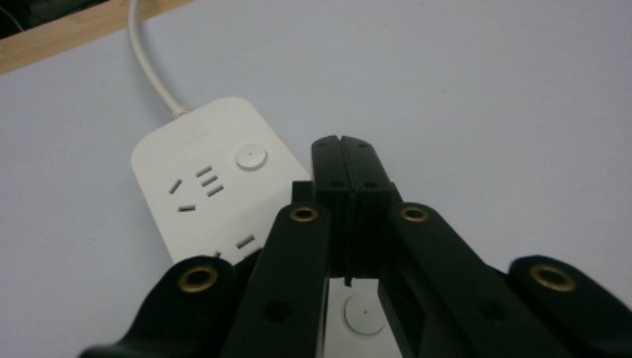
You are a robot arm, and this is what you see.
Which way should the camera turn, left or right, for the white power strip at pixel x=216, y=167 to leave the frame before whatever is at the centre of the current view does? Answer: Right
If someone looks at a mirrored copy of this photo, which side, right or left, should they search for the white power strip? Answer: Right
